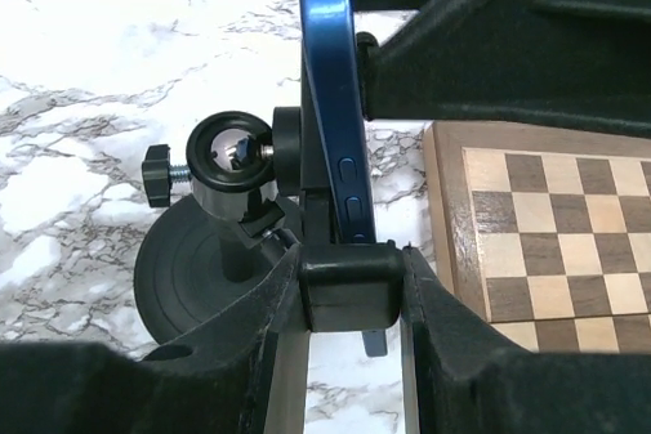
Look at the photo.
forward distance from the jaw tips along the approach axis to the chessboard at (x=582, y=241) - 12.3 cm
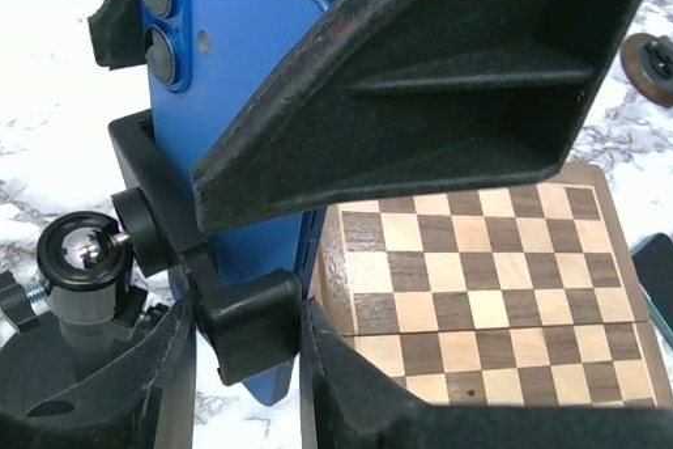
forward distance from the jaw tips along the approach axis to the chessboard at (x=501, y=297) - 13.5 cm
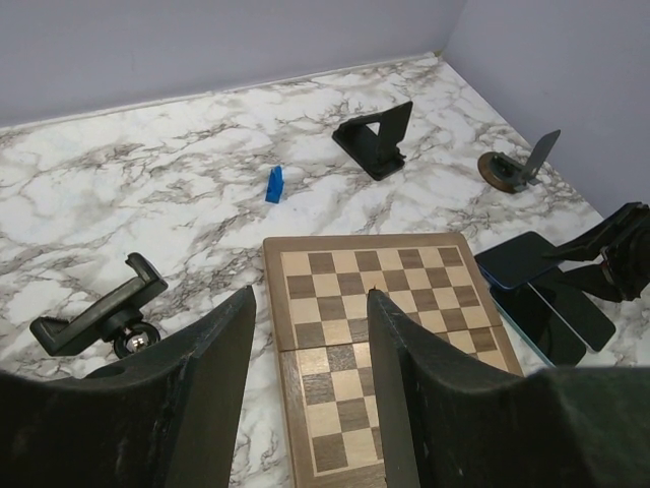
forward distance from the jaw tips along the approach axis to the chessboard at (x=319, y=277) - 20.0 cm
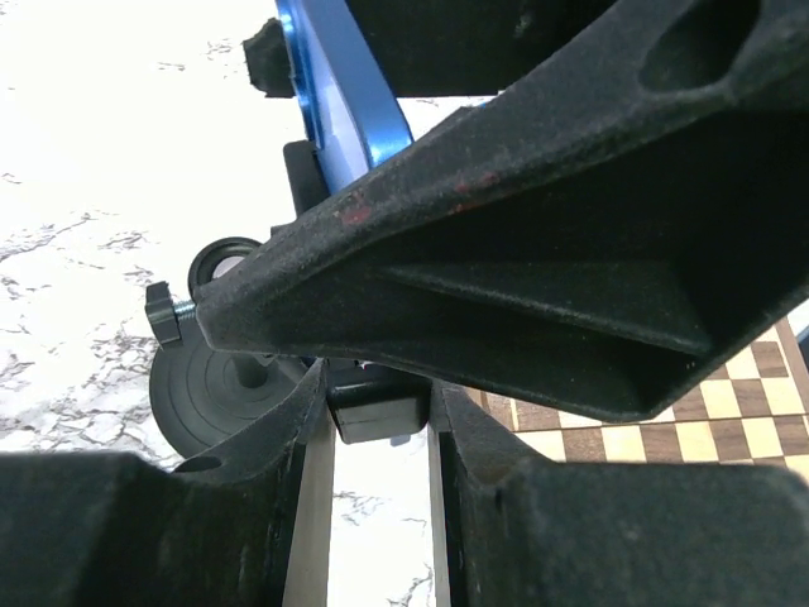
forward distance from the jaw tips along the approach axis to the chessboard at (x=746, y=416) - 9.2 cm
